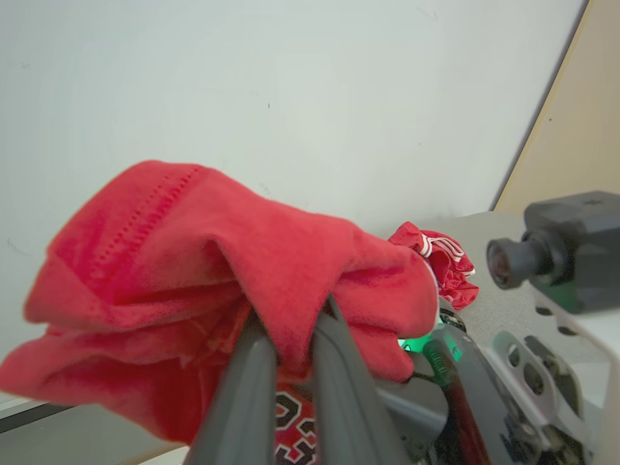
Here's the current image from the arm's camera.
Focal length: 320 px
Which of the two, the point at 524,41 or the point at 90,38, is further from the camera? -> The point at 524,41.
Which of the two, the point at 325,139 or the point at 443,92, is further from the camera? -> The point at 443,92.
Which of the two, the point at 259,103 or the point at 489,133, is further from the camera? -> The point at 489,133.
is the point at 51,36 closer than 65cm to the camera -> Yes.
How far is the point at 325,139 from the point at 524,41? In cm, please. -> 91.8cm.
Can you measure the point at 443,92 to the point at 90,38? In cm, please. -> 86.8cm.
